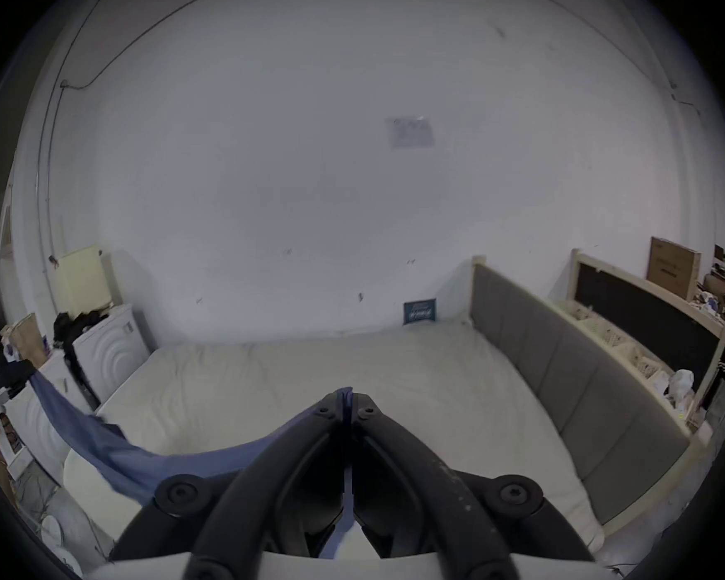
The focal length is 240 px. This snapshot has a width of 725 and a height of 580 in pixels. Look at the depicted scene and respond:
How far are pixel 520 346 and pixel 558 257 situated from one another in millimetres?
946

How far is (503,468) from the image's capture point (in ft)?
1.350

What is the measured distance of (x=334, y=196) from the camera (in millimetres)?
1052

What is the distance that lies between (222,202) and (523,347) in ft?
4.841

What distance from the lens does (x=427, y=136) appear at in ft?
3.138

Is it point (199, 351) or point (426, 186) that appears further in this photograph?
point (199, 351)

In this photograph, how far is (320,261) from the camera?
1.153 metres

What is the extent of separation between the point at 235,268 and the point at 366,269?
2.310 ft

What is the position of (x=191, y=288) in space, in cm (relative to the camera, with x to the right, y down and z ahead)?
(-103.1, -1.5, 117.7)

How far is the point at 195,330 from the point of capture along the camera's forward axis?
1.265 metres

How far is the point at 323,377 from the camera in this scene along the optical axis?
894 mm

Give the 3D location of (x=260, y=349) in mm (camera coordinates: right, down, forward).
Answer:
(-531, 312, 1125)

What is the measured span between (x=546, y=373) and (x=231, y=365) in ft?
4.193

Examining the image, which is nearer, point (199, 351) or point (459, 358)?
point (459, 358)

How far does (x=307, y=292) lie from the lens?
120.2cm

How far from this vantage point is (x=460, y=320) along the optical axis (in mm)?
1171

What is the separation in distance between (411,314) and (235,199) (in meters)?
1.116

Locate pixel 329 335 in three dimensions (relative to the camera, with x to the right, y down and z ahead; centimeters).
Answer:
(-18.2, 25.2, 128.0)

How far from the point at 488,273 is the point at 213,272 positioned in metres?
1.409

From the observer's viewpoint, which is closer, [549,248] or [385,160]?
[385,160]

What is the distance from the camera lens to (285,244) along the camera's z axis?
3.671 ft
